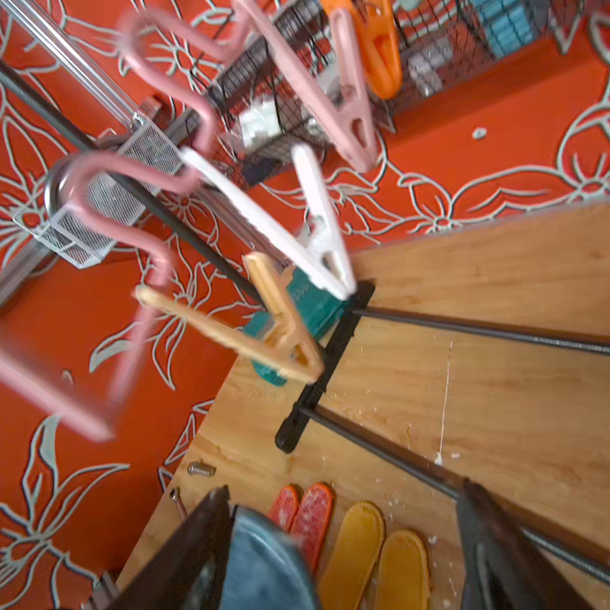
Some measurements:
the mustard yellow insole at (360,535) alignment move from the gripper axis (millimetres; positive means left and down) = [-17, 325]
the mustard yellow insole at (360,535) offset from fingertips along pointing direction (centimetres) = 19.5
